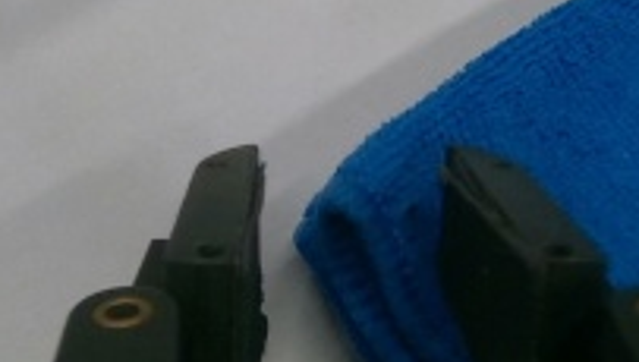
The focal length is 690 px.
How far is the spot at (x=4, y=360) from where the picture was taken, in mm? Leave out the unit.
108
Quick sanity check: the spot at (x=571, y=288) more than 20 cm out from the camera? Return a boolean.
False
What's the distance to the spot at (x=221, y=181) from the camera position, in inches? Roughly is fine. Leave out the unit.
4
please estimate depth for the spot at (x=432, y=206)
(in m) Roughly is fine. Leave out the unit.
0.10
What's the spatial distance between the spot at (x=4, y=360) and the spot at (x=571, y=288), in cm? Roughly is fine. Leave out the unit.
9
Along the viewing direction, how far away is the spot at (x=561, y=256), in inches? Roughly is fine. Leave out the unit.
3
